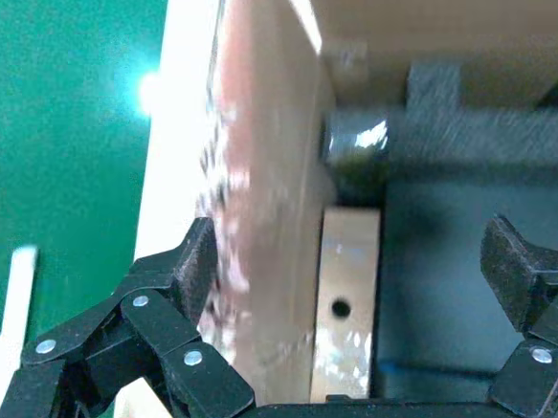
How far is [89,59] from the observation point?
0.430 metres

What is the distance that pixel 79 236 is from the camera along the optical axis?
424 millimetres

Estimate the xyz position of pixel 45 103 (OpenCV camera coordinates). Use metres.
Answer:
(-0.232, -0.106, 0.441)

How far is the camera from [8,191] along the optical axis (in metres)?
0.448

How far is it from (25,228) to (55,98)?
13.4cm

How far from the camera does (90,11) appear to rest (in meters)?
0.432

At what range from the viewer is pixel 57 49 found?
439 millimetres

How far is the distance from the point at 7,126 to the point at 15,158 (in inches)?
1.36

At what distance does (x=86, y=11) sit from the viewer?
433mm

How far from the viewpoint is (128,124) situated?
1.363 feet

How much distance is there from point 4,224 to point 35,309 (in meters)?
0.093

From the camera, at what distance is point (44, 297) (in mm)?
432

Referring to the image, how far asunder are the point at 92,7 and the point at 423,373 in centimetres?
46.3

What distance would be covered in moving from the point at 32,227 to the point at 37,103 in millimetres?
124

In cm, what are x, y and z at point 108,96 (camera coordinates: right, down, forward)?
(-16.4, -11.0, 42.2)

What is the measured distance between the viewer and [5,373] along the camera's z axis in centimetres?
43.9

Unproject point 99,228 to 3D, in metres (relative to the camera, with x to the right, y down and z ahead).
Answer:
(-0.171, 0.019, 0.419)

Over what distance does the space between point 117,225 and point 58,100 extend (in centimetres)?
14.2
